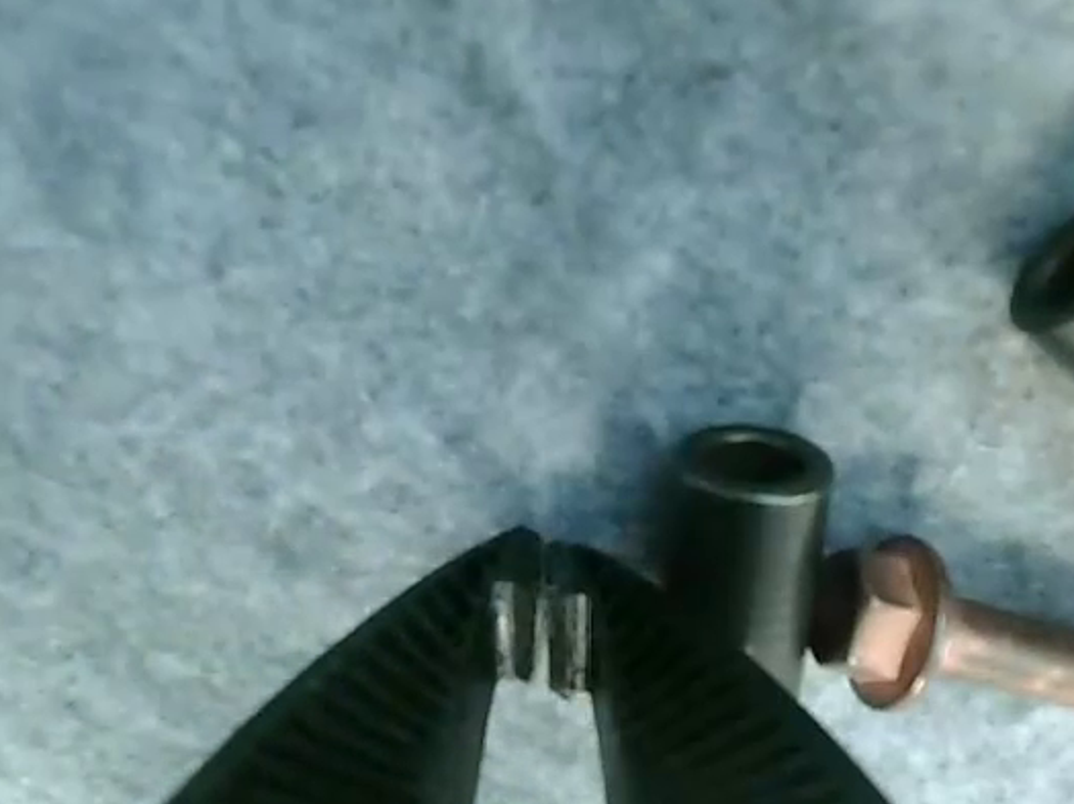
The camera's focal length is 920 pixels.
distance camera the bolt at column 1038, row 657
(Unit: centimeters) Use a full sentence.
The z-distance from the camera to the bolt at column 1038, row 657 is 11.1 centimeters.
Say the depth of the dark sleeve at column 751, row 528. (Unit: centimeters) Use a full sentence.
The depth of the dark sleeve at column 751, row 528 is 9.8 centimeters.
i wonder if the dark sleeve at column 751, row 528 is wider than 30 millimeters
no
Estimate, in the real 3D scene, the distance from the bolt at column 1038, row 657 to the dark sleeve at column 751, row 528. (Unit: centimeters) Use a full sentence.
The dark sleeve at column 751, row 528 lies at a distance from the bolt at column 1038, row 657 of about 4.2 centimeters.
